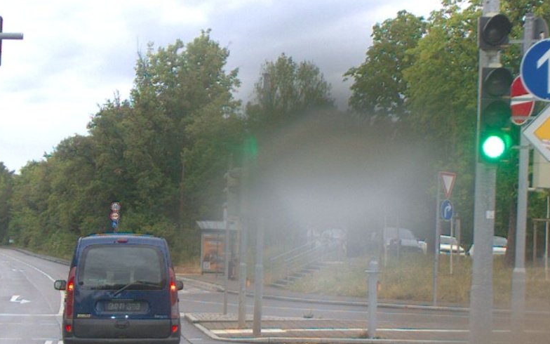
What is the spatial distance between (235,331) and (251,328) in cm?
93

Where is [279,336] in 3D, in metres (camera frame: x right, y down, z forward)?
(0.08, 2.89, 20.79)

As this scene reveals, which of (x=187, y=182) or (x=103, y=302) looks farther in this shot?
(x=187, y=182)

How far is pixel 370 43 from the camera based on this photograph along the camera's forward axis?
52.0 metres

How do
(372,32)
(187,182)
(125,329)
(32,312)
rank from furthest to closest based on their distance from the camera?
(187,182) > (372,32) > (32,312) > (125,329)

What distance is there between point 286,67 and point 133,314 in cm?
6538

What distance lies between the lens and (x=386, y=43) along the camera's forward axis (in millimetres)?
50307

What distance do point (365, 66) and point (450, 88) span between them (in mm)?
9916

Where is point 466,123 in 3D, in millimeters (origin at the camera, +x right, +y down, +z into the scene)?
(6649, -1607, 40207)

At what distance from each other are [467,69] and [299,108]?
40.2 m

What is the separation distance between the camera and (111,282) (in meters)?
14.6

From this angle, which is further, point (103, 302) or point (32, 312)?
point (32, 312)

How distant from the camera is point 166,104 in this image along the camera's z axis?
260 feet

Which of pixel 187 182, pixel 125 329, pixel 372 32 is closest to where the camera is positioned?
pixel 125 329

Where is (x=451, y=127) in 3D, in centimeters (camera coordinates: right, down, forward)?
(656, -156, 4301)

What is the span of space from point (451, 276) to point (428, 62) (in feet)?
27.9

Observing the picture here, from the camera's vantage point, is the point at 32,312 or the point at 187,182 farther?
the point at 187,182

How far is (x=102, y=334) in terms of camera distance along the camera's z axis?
14.4 metres

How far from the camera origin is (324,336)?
20.8m

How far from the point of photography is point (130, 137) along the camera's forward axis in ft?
246

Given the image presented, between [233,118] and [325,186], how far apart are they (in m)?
22.9

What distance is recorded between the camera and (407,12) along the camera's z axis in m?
52.3

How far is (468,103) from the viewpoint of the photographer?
40.2 meters
